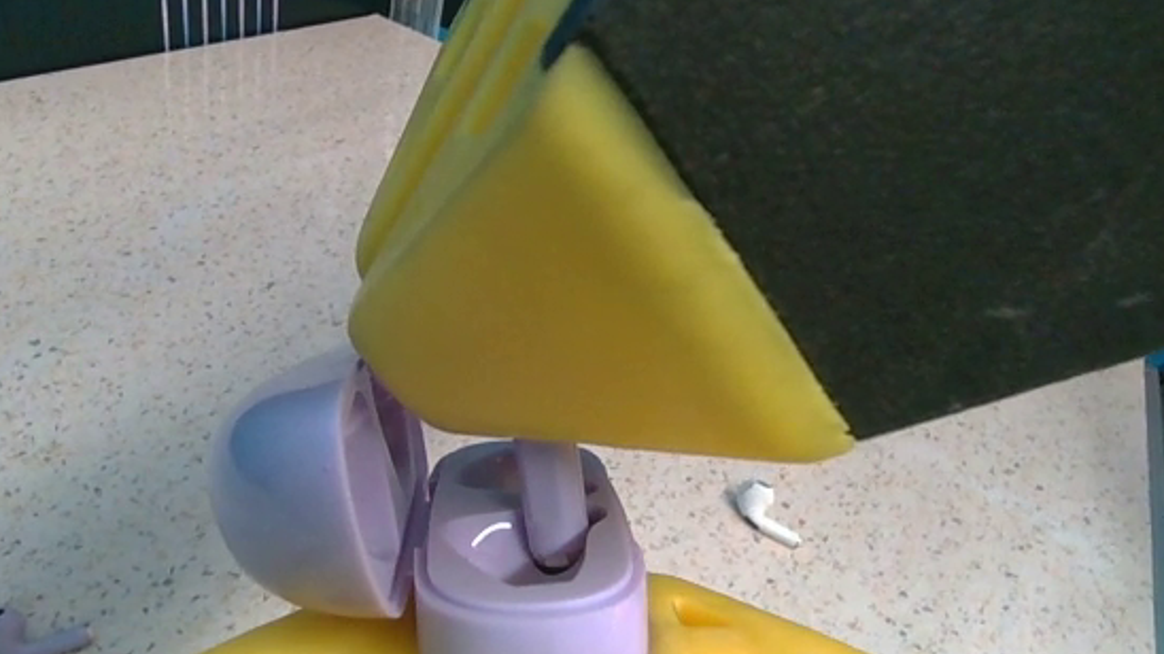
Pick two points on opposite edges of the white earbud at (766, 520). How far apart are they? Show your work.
Physical size ≈ 2.7 cm
Opposite edges: (746, 485), (780, 542)
Apparent size = √((780 - 746)² + (542 - 485)²) = 66 px
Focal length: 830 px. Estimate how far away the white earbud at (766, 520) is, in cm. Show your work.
Distance from the camera = focal length · physical size / apparent size = 830 · 2.7 / 66 = 34.0 cm
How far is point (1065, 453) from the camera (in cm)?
43.8
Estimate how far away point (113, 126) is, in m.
0.523
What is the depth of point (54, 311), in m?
0.372
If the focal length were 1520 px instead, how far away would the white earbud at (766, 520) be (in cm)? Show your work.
Distance from the camera = focal length · physical size / apparent size = 1520 · 2.7 / 66 = 62.2 cm
